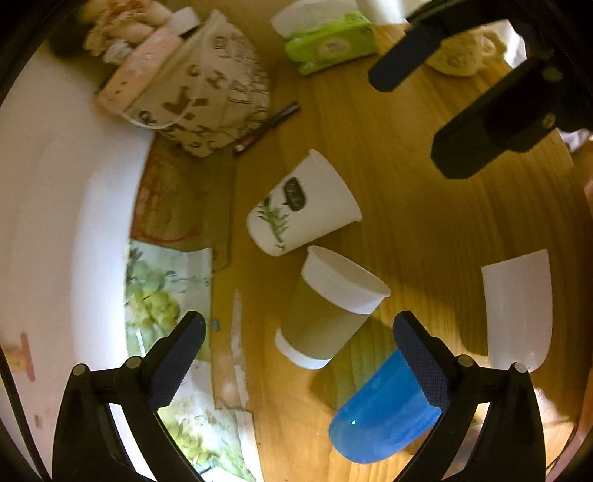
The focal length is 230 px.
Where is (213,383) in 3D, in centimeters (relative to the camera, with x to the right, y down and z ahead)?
(-11.3, 18.4, 25.4)

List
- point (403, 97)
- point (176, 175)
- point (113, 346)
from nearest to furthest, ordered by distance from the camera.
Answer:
point (113, 346) < point (403, 97) < point (176, 175)

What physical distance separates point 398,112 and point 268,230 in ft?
0.652

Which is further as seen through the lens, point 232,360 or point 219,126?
point 219,126

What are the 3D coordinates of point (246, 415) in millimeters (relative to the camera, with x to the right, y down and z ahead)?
(-63, 211, 224)

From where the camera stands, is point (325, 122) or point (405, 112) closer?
point (405, 112)

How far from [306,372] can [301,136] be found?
0.268 meters

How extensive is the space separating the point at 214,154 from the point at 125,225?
17.9 centimetres

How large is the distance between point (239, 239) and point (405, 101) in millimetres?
264

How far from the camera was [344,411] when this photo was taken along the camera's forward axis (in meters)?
0.145

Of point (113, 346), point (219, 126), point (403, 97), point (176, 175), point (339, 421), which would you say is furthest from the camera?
point (176, 175)

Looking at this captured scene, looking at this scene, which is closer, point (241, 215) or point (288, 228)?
point (288, 228)

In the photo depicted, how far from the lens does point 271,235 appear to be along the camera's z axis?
0.625 feet

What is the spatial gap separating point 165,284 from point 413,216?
0.299 m

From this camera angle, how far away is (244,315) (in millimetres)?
249

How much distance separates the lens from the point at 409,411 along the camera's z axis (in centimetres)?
11.2

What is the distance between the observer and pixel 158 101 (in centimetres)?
19.0

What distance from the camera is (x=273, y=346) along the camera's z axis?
0.227 meters

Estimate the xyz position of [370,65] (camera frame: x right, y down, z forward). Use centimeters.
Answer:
(10.5, -25.8, 23.3)

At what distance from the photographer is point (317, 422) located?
0.189 meters

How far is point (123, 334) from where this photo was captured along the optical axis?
19.1 cm

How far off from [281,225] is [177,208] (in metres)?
0.202

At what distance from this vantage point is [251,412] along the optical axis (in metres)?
0.223
